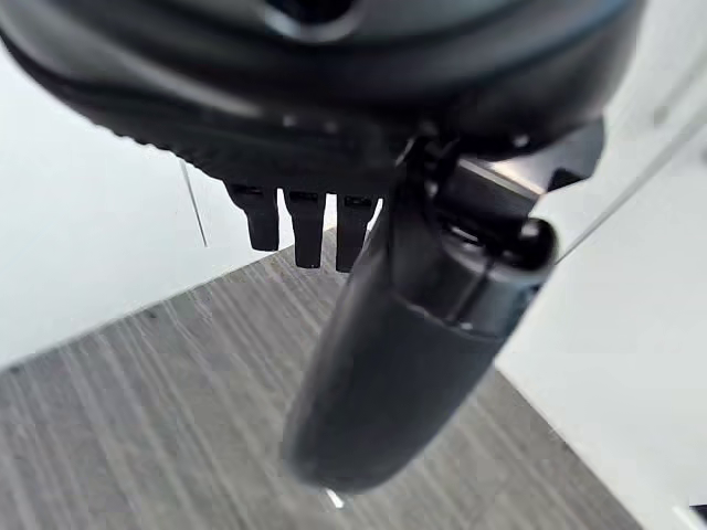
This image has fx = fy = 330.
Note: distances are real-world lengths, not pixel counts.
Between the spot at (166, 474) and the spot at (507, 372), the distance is 661 millimetres.
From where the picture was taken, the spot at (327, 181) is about 71 millimetres away.
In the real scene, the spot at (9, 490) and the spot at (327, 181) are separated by 787 millimetres, point to point.
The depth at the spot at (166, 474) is 548 millimetres.
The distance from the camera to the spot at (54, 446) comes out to 548 millimetres.
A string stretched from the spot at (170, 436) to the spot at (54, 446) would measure 181 millimetres.
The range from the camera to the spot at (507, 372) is 719 millimetres.
